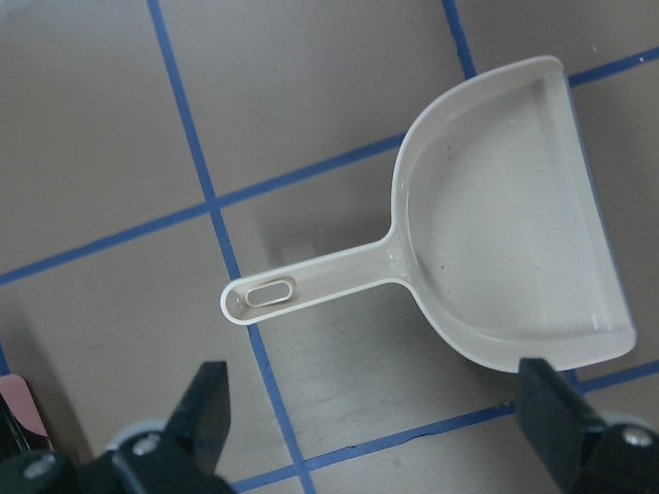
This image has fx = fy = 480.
Q1. Say how far the surface at column 456, row 53 is from the surface at column 437, row 160.
A1. roughly 9.0 cm

Q2. Say how far the surface at column 568, row 221 is from the surface at column 629, row 298.
A2. roughly 8.0 cm

Q3. Say how far the surface at column 101, row 125 is from the surface at column 604, row 50.
A3. roughly 43.0 cm

Q4. How far is the surface at column 437, row 160 from where the picture was taken?
A4. Roughly 39.6 cm.

Q5. Tell me the distance from the camera to the surface at column 101, row 125.
A5. That's 42.7 cm.

Q6. Tell me the distance from the viewpoint to the surface at column 456, row 53.
A6. Close to 39.7 cm.

Q7. Give me the depth of the surface at column 629, row 298.
A7. Maybe 38.9 cm.

Q8. From the camera, how far is the surface at column 608, row 220?
A8. 39.0 cm.

